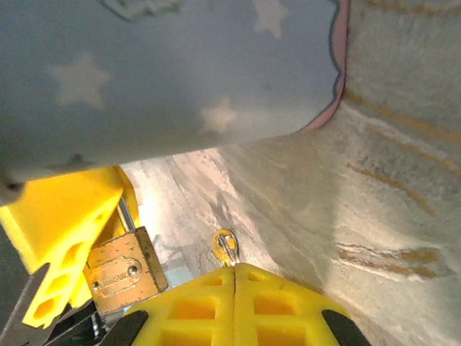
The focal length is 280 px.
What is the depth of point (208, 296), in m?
0.071
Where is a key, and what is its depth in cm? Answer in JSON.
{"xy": [225, 247], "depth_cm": 12.9}
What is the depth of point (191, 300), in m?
0.072
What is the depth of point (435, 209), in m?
0.047
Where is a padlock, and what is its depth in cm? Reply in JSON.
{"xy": [121, 275], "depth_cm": 10.5}
